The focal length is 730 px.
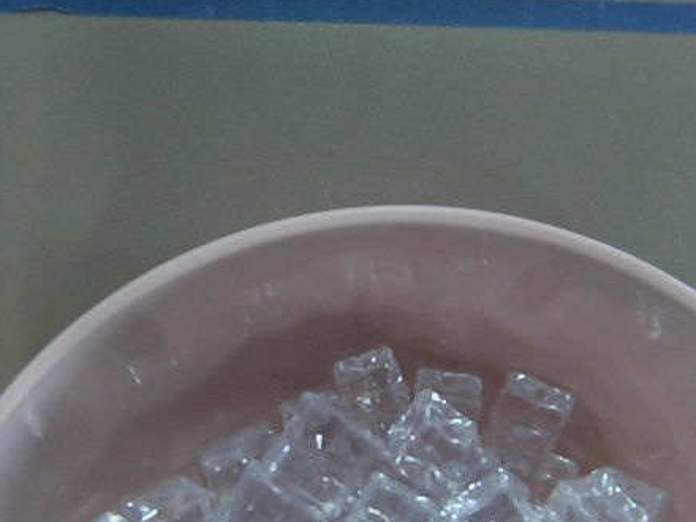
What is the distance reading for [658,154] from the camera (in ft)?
0.819

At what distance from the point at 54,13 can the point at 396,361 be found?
161mm

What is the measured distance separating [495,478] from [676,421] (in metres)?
0.045

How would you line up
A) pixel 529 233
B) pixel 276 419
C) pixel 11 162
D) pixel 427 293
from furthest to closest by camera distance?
1. pixel 11 162
2. pixel 276 419
3. pixel 427 293
4. pixel 529 233

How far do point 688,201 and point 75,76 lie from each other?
20.6 cm

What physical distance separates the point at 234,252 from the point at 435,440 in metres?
0.087

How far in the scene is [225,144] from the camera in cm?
24.3

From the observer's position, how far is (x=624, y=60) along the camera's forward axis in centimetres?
25.1

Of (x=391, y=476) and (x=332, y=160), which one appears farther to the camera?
(x=332, y=160)

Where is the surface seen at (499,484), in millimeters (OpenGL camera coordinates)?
(39, -57, -187)

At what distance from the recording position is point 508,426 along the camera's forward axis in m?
0.203

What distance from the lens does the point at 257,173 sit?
0.242 m

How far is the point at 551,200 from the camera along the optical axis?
0.247 meters

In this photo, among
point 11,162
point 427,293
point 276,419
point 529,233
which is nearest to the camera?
point 529,233

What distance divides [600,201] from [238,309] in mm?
137

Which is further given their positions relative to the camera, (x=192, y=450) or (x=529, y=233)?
(x=192, y=450)

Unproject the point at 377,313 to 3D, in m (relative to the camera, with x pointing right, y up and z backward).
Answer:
(0.008, -0.015, -0.202)

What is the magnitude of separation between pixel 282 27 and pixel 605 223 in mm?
124

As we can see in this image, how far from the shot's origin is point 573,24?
25.1 cm

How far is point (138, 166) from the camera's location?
241mm

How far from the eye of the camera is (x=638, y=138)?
25.0 centimetres

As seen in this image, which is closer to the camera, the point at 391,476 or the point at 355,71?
the point at 391,476

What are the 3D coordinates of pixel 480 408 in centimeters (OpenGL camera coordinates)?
(3.7, -4.1, -20.6)
